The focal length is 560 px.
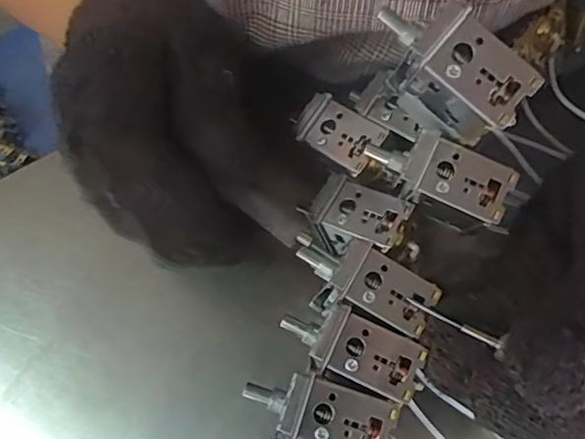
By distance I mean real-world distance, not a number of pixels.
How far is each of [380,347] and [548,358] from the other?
0.183 ft

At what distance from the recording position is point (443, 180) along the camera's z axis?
0.20m

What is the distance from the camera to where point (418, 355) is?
201 mm

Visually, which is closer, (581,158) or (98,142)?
(98,142)

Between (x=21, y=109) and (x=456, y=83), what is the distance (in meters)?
1.34

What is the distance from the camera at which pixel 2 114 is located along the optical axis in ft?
4.21

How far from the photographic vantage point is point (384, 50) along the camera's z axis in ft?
0.77

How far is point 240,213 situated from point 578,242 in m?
0.12

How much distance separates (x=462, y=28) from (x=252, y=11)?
0.10m

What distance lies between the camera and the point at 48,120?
4.301 ft

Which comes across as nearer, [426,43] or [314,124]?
[426,43]

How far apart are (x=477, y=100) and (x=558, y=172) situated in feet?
0.28

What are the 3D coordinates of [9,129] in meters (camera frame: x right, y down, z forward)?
(-0.630, -0.201, 1.254)

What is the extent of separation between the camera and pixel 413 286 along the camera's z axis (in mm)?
209

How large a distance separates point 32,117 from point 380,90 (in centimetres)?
123.0

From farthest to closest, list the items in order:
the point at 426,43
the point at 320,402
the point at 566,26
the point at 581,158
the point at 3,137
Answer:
the point at 3,137, the point at 566,26, the point at 581,158, the point at 320,402, the point at 426,43

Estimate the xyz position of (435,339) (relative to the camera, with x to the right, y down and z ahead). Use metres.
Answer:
(0.050, 0.042, 0.197)

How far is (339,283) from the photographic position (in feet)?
0.67

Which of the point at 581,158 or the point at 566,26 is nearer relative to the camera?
the point at 581,158

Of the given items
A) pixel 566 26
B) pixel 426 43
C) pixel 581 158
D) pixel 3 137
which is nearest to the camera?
pixel 426 43

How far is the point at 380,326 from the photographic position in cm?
20.5

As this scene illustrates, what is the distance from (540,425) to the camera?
178 mm

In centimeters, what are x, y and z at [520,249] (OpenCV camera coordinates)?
(9.4, 1.2, 23.2)
